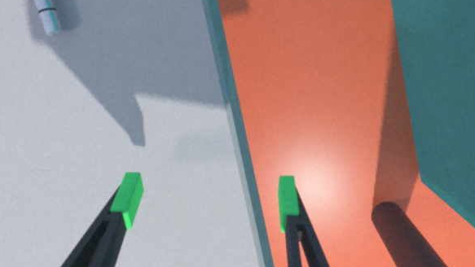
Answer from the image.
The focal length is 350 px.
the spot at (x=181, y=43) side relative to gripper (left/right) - Left.
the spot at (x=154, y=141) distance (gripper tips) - 3 centimeters.
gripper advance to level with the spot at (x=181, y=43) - 4 centimeters.
